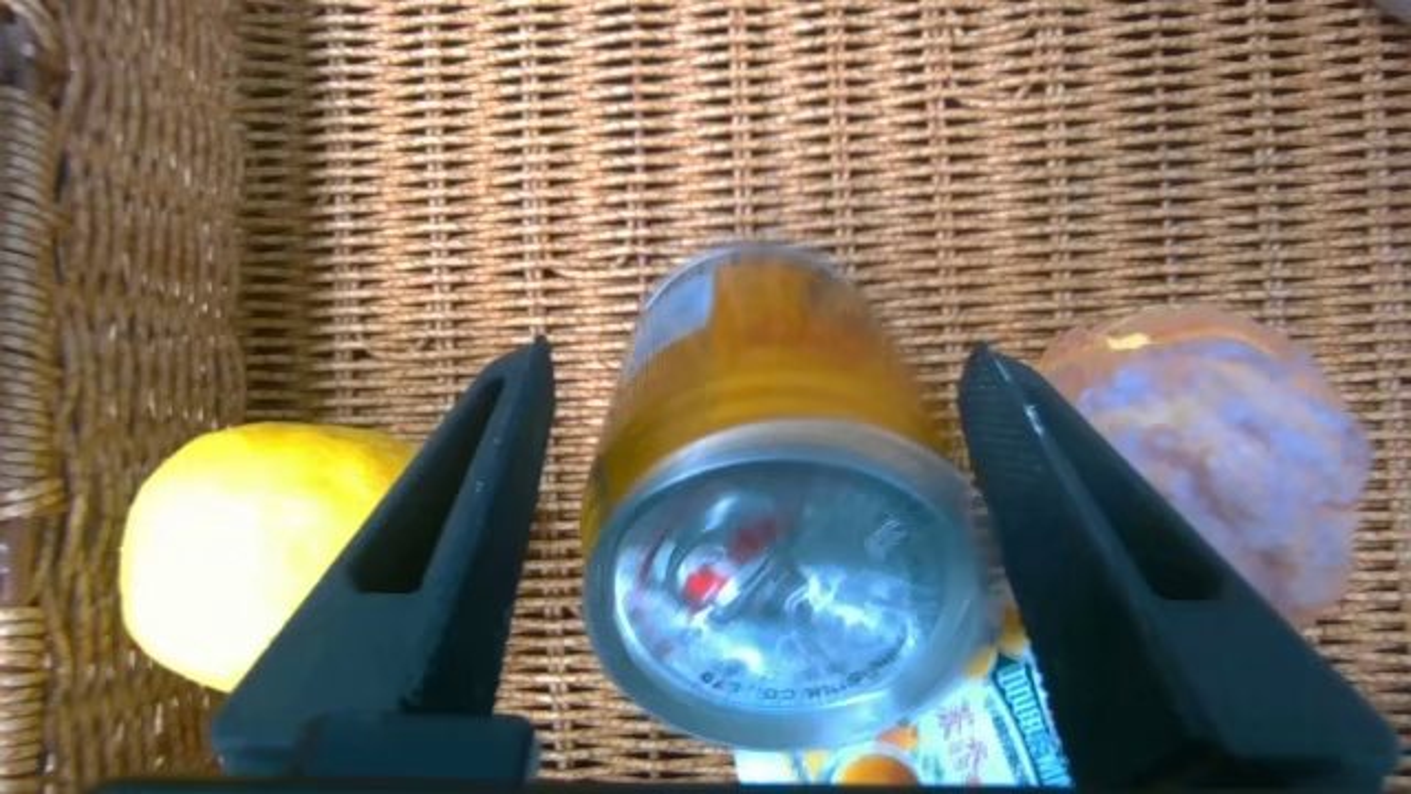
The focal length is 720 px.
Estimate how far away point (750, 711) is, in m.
0.116
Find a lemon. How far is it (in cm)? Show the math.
Position in the image: (252, 506)
Edge pixels: (141, 646), (313, 425)
Span in pixels = √((313 − 141)² + (646 − 425)²) = 280 px
True span ≈ 5.7 cm
Distance from the camera = focal length × true span / span in pixels = 720 × 5.7 / 280 = 14.7 cm
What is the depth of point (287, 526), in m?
0.147
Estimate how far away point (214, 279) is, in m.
0.198
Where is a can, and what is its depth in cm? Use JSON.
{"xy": [785, 605], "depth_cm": 11.2}
